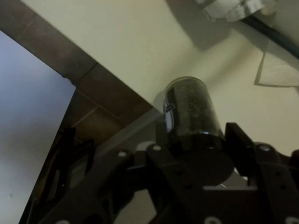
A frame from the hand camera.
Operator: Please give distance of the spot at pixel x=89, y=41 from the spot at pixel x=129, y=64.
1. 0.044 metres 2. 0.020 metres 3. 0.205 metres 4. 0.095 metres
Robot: 1.
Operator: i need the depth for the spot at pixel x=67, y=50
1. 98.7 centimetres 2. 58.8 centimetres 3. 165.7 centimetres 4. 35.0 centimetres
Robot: 1.
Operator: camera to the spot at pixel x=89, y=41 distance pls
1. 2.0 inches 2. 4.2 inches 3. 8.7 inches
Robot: 3.
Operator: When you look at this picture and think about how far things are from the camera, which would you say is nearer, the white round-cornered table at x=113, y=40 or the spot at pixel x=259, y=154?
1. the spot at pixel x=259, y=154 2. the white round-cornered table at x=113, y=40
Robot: 1.
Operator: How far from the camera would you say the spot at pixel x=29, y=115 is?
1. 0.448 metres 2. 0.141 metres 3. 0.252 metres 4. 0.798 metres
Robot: 4.
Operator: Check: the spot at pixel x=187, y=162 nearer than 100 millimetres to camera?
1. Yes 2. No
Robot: 2.
